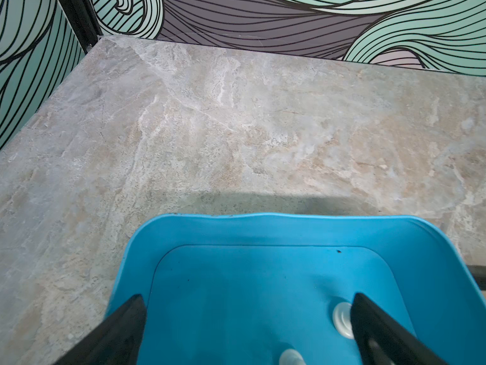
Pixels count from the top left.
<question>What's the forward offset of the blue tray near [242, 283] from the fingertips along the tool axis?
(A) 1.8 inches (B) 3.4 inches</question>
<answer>(A)</answer>
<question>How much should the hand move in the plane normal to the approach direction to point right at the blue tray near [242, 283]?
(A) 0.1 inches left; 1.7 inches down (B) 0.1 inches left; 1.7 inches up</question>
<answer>(A)</answer>
